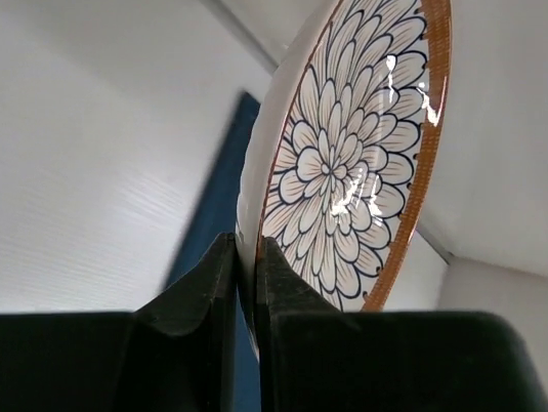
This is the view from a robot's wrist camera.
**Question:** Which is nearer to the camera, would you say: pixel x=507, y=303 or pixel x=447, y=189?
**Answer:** Pixel x=447, y=189

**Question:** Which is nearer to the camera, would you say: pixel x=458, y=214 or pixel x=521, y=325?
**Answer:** Pixel x=458, y=214

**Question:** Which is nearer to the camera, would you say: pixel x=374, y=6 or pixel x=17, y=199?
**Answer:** Pixel x=374, y=6

